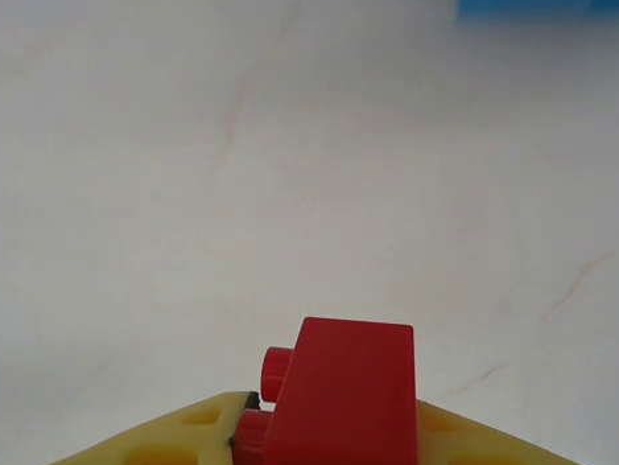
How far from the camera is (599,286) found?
0.204 metres

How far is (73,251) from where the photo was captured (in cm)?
26.8

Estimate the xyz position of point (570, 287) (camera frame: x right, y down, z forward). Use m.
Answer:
(0.106, 0.022, 0.207)

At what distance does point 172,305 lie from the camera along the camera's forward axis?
0.254m

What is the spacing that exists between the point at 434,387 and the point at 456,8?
0.161 metres

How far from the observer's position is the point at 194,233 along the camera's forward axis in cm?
25.0

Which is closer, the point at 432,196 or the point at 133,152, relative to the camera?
the point at 432,196

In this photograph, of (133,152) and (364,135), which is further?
(133,152)

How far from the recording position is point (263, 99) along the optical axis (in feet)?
0.784

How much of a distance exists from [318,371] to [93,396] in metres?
0.231

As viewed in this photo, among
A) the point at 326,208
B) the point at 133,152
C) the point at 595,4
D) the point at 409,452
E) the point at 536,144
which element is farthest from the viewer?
the point at 133,152

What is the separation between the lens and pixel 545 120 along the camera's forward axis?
0.208 meters

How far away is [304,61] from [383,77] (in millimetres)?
37

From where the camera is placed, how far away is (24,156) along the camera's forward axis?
274 mm

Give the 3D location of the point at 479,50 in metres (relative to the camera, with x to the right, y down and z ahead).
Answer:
(0.071, -0.075, 0.214)

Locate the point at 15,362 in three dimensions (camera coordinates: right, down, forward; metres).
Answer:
(-0.159, 0.070, 0.280)

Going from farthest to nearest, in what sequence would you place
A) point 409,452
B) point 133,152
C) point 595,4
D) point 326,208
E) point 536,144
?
point 133,152, point 326,208, point 536,144, point 595,4, point 409,452

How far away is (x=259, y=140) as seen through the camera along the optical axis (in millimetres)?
240

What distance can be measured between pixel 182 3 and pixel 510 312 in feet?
0.673

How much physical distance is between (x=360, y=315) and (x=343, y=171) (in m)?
0.064

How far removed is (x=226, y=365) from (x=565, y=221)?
0.164 metres

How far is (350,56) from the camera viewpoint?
22.8 cm

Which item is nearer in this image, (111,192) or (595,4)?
(595,4)
